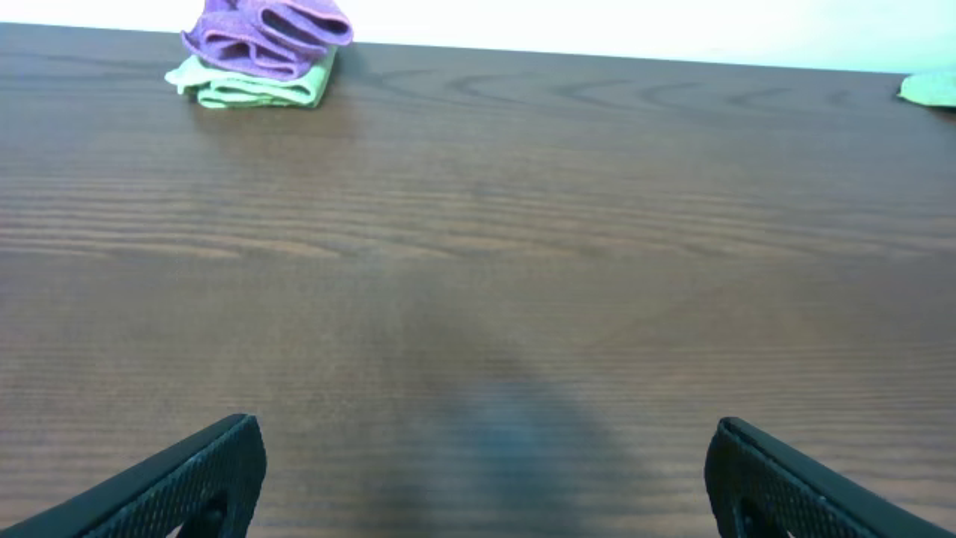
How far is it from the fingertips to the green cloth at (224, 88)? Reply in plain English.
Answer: The green cloth at (224, 88) is located 43.3 cm from the end effector's fingertips.
